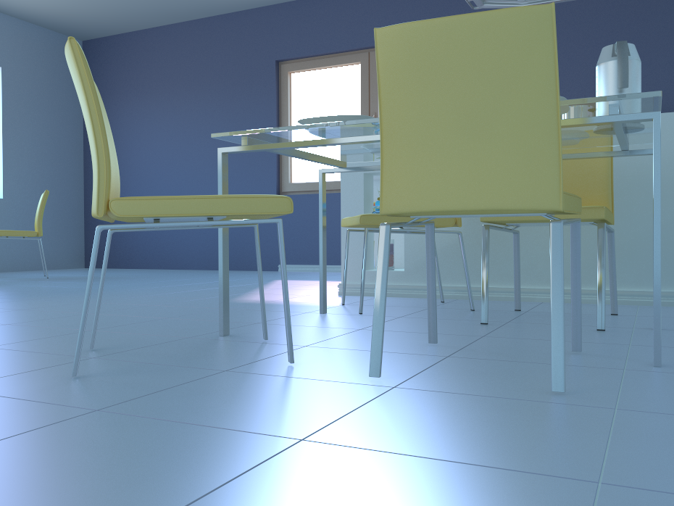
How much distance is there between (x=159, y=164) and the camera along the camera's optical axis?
666cm

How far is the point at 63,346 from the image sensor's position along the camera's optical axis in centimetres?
175

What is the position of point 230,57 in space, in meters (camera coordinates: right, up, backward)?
(-1.03, 1.89, -6.24)

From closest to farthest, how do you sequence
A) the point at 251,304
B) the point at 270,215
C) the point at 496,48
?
the point at 496,48, the point at 270,215, the point at 251,304

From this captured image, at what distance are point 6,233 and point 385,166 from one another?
4.51 m

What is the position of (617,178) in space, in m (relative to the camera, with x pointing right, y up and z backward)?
(1.20, 0.32, -2.71)

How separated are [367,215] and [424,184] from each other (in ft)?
3.79

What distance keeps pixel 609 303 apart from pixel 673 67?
2.69 m

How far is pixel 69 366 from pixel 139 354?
0.19 m

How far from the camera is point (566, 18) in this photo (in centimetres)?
486

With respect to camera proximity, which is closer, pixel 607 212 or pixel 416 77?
pixel 416 77

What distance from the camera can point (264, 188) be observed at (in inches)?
240

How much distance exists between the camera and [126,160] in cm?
686

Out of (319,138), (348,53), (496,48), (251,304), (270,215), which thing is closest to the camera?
(496,48)

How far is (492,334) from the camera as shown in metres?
1.88

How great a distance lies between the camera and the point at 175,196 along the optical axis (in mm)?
1375

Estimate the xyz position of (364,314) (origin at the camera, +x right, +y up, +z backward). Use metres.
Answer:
(0.11, -0.23, -2.44)

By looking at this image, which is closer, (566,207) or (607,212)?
(566,207)

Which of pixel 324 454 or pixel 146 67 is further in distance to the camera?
pixel 146 67

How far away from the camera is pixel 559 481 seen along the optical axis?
73 cm

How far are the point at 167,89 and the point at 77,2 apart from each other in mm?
1115

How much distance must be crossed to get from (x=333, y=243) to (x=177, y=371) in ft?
14.5

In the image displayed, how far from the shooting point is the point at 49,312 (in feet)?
8.49
